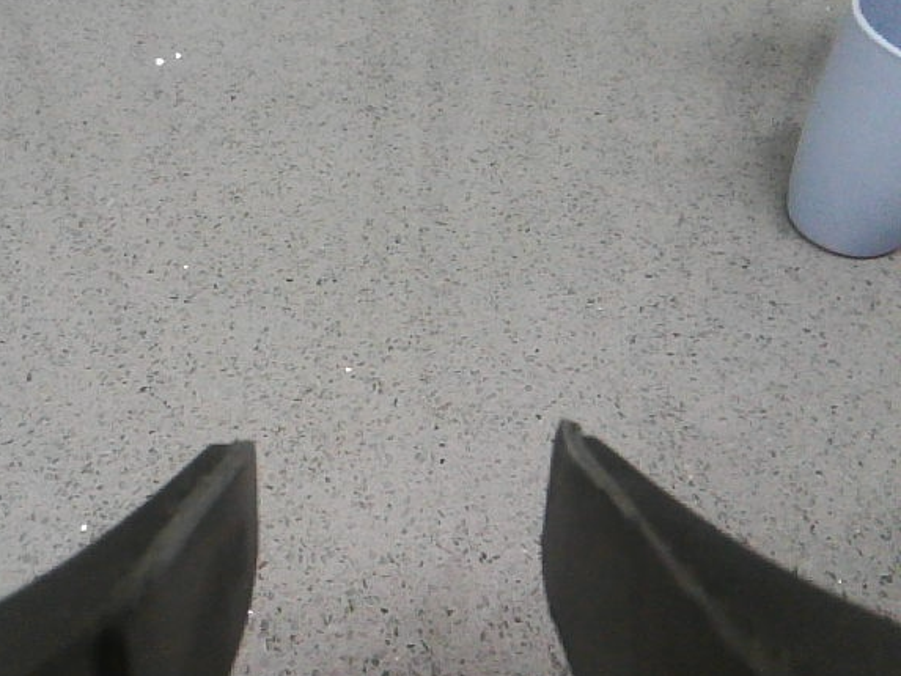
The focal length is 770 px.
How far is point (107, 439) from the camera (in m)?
0.305
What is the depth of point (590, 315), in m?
0.340
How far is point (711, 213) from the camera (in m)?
0.378
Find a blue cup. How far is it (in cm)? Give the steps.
Location: (851, 131)
Edges: (844, 18), (844, 255)
Apparent size = 255 - 18 = 237 px
Actual size ≈ 10.6 cm
Distance = focal length · actual size / apparent size = 770 · 10.6 / 237 = 34.4 cm
